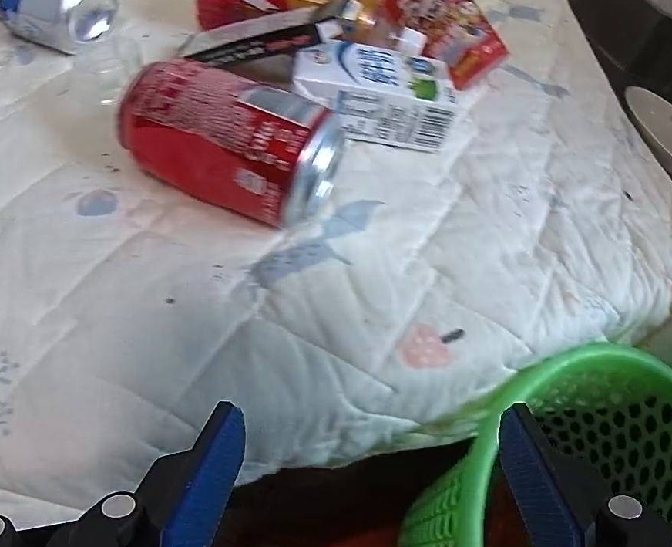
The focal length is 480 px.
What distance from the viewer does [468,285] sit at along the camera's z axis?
0.849 feet

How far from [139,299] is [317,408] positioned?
9.8 cm

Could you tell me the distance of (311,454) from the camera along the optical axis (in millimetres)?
242

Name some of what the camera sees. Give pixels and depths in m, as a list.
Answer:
- silver can [60, 7]: 0.261 m
- white carton [376, 96]: 0.277 m
- red can [230, 150]: 0.207 m

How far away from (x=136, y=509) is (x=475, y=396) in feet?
0.74

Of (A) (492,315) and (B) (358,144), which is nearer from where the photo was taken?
(A) (492,315)

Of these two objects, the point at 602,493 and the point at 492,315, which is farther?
the point at 492,315

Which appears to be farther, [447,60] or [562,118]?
[562,118]

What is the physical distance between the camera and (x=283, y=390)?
205mm

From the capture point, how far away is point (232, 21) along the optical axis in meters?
0.33

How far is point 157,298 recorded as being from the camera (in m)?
0.21

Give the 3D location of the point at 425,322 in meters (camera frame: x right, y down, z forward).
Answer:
(0.046, 0.025, 0.239)

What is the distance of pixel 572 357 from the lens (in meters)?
0.29

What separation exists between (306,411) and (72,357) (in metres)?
0.11

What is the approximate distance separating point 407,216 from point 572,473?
21.0 cm

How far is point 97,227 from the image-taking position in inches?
8.96

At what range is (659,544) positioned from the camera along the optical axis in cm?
5.6

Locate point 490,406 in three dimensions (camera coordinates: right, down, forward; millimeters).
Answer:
(95, 82, 275)
